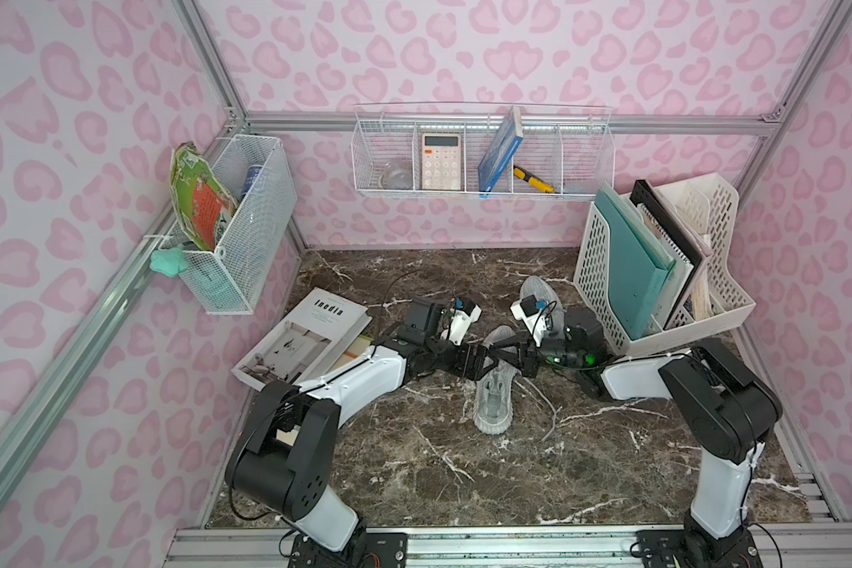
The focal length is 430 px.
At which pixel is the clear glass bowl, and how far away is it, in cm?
(395, 179), 95.7 cm
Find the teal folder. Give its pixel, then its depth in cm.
(641, 261), 78.4 cm
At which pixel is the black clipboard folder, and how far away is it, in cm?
(643, 192), 90.7 cm
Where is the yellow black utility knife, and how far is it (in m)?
(517, 170), 1.007 m
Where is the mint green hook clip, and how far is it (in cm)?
(166, 262), 63.1 cm
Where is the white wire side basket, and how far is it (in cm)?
(227, 279), 74.5 cm
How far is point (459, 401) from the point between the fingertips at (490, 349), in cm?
15.3
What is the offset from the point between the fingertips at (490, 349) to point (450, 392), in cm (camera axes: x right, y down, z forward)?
-8.7, 10.8, 7.4
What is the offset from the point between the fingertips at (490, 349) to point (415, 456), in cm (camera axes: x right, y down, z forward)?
-15.0, 21.3, -1.5
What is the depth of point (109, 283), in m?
0.64
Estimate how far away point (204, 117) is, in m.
0.87
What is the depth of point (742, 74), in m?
0.91
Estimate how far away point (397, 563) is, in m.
0.74
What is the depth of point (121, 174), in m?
0.68
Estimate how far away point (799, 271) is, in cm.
95.3
